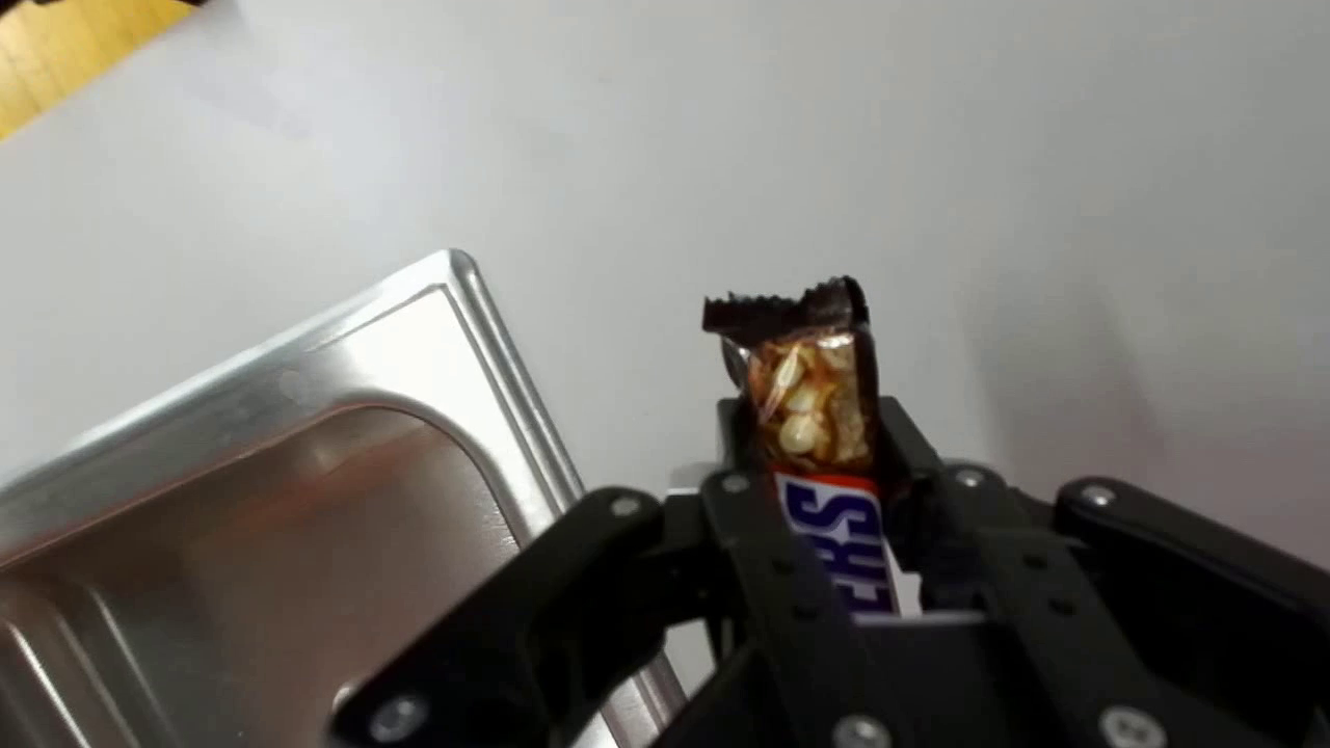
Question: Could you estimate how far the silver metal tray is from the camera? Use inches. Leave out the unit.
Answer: 12.5

